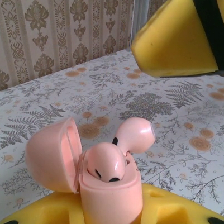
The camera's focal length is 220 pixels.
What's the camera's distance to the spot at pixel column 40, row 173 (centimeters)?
Approximately 6 centimeters
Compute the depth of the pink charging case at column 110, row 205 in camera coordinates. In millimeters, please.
Approximately 62 millimeters
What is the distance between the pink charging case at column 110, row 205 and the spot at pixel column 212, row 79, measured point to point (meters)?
Approximately 0.69 meters
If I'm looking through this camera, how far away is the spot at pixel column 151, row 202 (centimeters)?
Approximately 7 centimeters
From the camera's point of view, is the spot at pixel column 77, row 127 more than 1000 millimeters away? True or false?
False
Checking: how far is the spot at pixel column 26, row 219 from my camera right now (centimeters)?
Approximately 6 centimeters
